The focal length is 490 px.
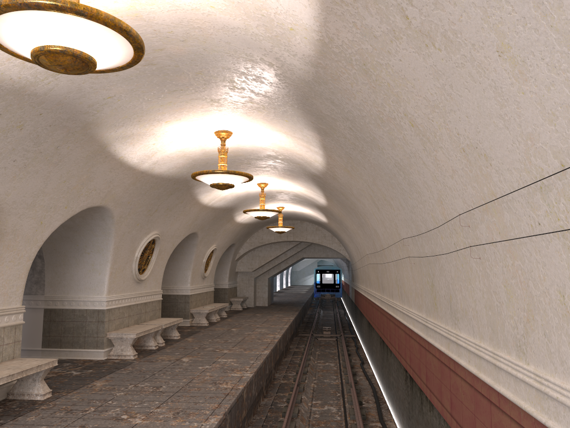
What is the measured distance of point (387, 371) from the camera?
10.6 metres

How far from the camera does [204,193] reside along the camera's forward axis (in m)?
12.1

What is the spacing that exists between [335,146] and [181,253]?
10221 millimetres

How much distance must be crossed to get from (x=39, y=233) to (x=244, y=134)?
3.48 meters

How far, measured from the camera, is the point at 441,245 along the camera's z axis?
4478 mm

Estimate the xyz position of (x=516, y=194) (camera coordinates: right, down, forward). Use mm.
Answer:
(1200, -100, 2561)

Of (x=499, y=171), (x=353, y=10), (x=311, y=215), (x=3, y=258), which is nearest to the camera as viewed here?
(x=499, y=171)

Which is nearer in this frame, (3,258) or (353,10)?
(353,10)

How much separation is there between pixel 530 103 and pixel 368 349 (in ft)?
48.0

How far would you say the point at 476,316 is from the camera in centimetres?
378

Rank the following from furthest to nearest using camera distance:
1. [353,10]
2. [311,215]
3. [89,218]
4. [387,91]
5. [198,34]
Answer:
1. [311,215]
2. [89,218]
3. [198,34]
4. [387,91]
5. [353,10]

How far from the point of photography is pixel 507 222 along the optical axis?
2791 millimetres

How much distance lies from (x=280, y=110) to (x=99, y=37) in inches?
137

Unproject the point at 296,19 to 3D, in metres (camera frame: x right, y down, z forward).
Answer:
(0.08, -1.45, 3.67)

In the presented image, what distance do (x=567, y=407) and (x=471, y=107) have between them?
60.9 inches

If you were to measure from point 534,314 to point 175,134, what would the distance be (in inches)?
248

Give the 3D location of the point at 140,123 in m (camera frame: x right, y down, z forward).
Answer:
(-2.05, -1.28, 7.00)

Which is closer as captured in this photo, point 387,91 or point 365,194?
point 387,91

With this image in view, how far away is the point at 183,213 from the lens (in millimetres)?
12388

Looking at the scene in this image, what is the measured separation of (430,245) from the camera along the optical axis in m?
4.94

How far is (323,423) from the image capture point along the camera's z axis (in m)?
9.45

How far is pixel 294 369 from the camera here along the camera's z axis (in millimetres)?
13962

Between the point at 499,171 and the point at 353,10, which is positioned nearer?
the point at 499,171
